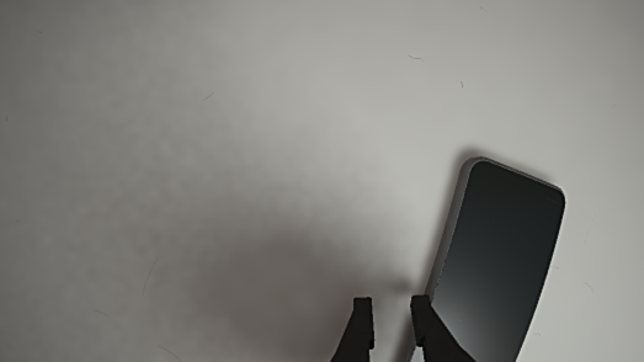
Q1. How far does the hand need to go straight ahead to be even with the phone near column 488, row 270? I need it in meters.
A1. About 0.011 m.

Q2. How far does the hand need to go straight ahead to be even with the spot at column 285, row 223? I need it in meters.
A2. About 0.017 m.

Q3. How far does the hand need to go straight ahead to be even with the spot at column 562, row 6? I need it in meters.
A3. About 0.107 m.

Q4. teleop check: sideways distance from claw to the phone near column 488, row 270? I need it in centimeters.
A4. Right 4.8 cm.

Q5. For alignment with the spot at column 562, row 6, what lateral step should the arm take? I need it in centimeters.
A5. Right 11.9 cm.

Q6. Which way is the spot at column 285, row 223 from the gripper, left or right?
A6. Left.

